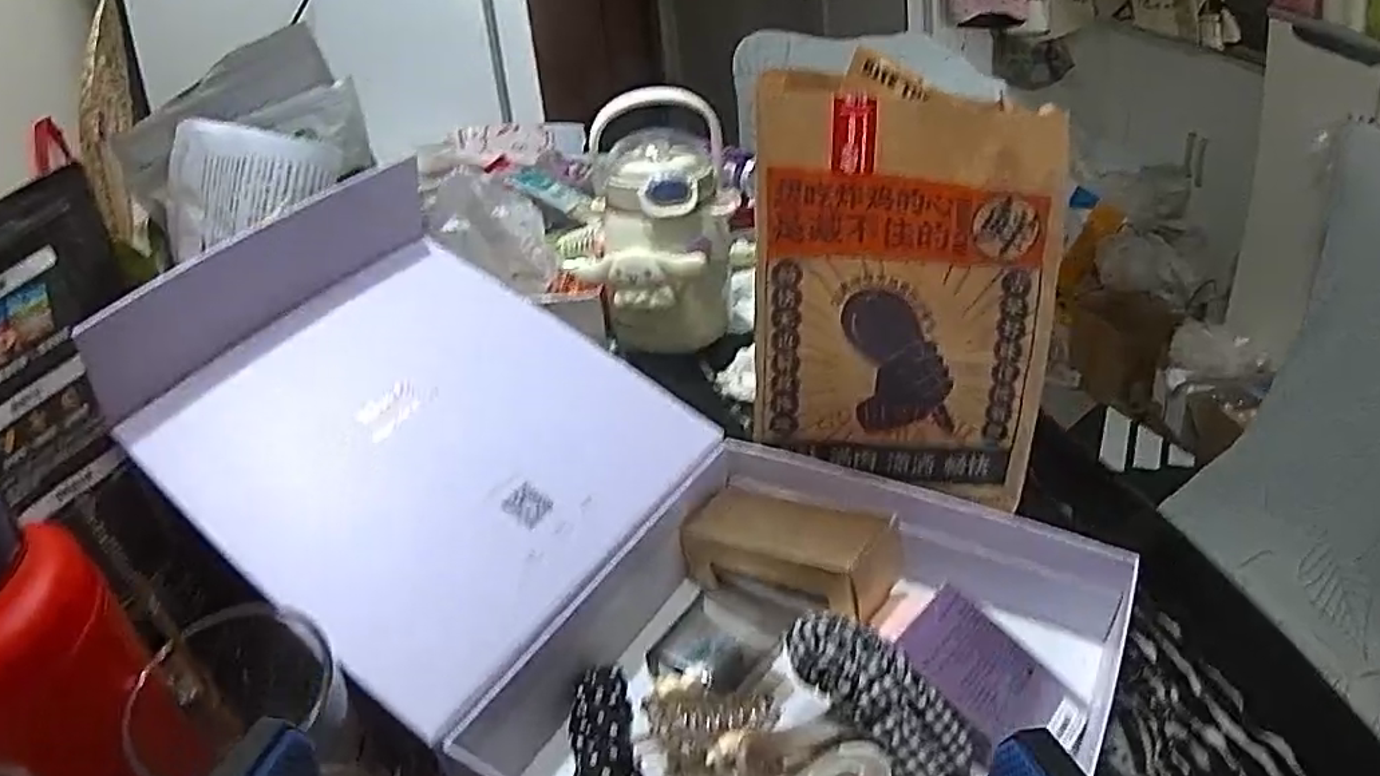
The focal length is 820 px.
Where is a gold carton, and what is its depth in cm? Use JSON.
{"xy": [791, 545], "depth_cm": 36.8}
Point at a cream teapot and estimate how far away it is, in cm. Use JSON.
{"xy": [657, 230], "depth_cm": 54.7}
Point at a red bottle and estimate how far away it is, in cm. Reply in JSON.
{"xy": [22, 658], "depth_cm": 22.9}
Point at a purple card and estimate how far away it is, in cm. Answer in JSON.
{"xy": [979, 658], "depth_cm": 32.0}
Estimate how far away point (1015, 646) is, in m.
0.326
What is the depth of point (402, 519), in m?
0.344
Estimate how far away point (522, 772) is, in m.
0.339
